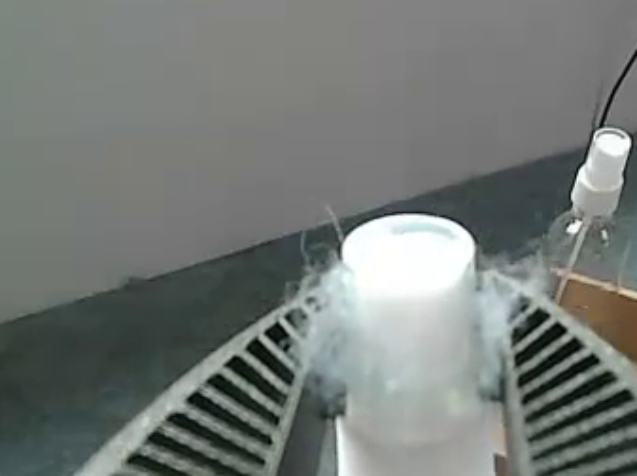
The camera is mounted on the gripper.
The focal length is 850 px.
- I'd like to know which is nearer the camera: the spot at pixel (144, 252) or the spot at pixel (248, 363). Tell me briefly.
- The spot at pixel (248, 363) is closest.
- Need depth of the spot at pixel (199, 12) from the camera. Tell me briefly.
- The depth is 484 mm.
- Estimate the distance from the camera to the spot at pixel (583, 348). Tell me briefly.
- Somewhere near 110 mm.
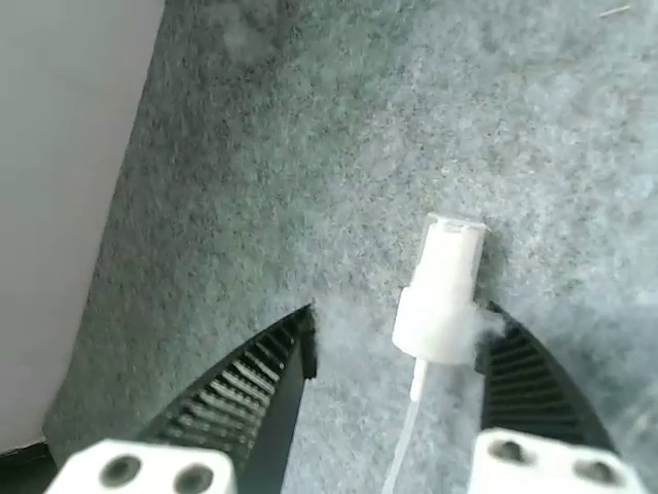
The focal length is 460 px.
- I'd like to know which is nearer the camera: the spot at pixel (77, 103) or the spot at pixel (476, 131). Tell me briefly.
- The spot at pixel (476, 131) is closest.
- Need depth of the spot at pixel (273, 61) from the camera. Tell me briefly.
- The depth is 192 mm.
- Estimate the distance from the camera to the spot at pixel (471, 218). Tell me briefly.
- Somewhere near 143 mm.
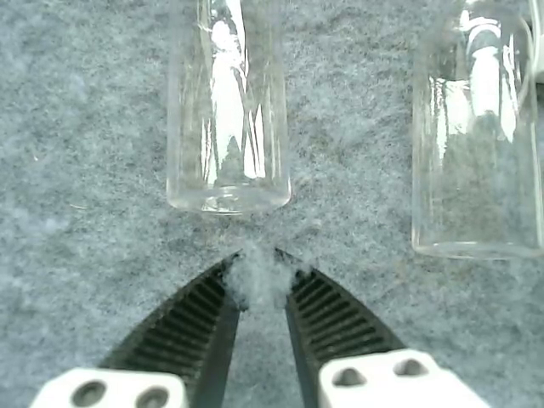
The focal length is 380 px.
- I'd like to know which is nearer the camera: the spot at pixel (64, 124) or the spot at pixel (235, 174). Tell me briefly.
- The spot at pixel (235, 174) is closest.
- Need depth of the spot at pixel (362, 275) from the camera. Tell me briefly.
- The depth is 149 mm.
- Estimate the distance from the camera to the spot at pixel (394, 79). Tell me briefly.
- Somewhere near 168 mm.
